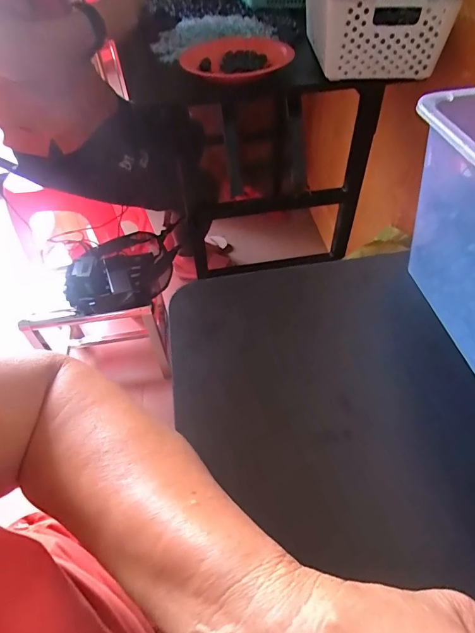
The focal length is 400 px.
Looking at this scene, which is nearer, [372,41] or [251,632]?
[251,632]

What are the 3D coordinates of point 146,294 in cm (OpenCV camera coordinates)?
(-21.9, -5.4, 96.6)

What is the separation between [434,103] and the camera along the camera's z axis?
287mm

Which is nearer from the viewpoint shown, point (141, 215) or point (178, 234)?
point (178, 234)

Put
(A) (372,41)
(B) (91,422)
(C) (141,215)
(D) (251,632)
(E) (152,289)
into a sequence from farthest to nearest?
1. (C) (141,215)
2. (E) (152,289)
3. (A) (372,41)
4. (B) (91,422)
5. (D) (251,632)

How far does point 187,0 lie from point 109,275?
34.37 inches

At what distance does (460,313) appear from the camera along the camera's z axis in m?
0.299

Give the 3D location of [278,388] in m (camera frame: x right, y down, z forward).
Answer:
(0.054, 0.094, 0.518)

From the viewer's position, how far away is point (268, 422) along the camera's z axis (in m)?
0.532

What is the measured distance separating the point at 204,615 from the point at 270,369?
13.50 inches

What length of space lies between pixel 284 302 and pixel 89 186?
0.922 m

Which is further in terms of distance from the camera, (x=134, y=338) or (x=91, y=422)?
(x=134, y=338)

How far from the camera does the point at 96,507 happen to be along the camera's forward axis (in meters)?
0.213

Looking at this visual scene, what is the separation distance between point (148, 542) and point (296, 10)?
1.112 m

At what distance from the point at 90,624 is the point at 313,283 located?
347 mm

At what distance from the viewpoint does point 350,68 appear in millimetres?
655

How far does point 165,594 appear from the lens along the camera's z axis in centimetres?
18.3

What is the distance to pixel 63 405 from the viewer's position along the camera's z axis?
0.838 ft

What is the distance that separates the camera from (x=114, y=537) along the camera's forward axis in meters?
0.202

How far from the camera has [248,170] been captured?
3.539ft

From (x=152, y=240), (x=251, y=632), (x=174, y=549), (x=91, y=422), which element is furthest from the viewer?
(x=152, y=240)

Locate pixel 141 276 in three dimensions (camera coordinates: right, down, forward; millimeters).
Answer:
(-255, -106, 1057)

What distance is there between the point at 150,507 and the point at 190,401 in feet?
0.930
